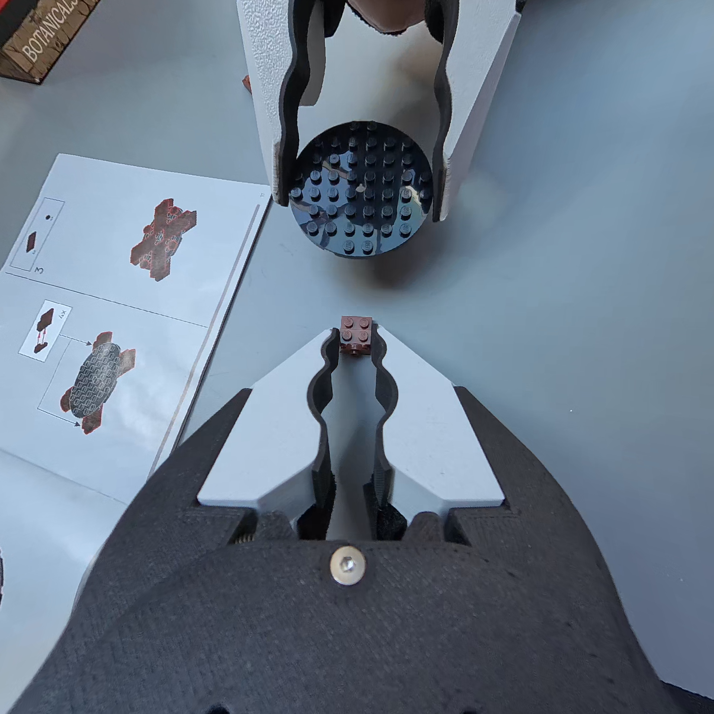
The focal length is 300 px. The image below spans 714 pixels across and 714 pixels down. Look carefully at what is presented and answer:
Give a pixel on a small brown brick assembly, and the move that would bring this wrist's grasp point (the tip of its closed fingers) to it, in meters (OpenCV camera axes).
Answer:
(356,334), offset (0.000, 0.003, -0.005)

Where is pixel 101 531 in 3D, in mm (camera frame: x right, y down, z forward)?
(-123, 84, 144)

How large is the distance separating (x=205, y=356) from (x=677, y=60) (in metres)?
0.305

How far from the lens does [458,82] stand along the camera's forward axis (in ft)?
0.345

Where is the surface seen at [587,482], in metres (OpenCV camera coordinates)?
(0.098, 0.054, 0.128)

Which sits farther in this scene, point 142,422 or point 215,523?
point 142,422

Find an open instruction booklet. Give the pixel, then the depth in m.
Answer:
(116,309), 0.184 m

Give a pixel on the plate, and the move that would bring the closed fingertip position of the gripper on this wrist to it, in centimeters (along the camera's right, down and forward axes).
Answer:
(361, 189), offset (0.2, -6.0, -2.0)

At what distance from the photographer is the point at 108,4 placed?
254 mm

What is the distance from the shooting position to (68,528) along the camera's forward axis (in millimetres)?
146

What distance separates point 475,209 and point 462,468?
147 millimetres

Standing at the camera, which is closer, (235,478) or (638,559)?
(235,478)

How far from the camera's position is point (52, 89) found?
24.1 centimetres

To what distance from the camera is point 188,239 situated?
188 mm

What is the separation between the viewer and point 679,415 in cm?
12.8

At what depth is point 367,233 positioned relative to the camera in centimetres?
12.9

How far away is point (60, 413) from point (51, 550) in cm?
7.2

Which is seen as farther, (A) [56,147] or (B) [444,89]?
(A) [56,147]

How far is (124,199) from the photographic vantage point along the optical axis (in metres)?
0.203

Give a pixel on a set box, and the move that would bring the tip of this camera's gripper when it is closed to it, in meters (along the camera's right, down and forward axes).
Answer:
[35,38], offset (-0.249, -0.232, 0.079)

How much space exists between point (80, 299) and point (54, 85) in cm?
20.2
